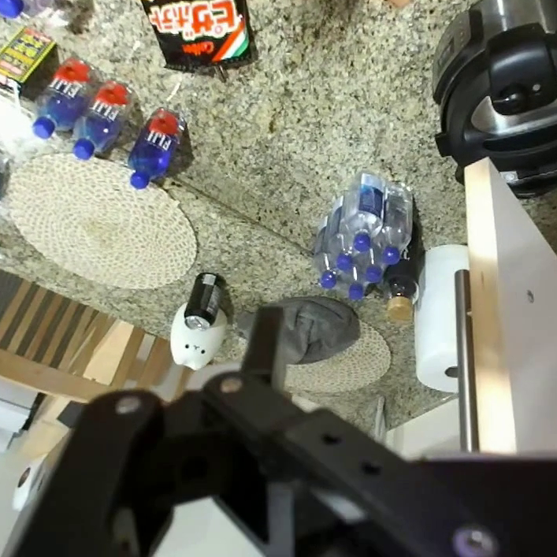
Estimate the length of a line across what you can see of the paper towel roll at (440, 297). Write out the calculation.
True span ≈ 30.9 cm
Opposite edges: (432, 387), (445, 245)
Apparent span = sqrt((445 - 432)^2 + (387 - 245)^2) = 143 px
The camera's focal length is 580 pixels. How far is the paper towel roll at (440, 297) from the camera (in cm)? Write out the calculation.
Distance = focal length * true span / apparent span = 580 * 30.9 / 143 = 125.3 cm
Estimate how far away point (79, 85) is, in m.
0.982
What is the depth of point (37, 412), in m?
3.675
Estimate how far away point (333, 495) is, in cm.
8.2
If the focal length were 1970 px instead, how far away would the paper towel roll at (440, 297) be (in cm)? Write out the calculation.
Distance = focal length * true span / apparent span = 1970 * 30.9 / 143 = 425.7 cm
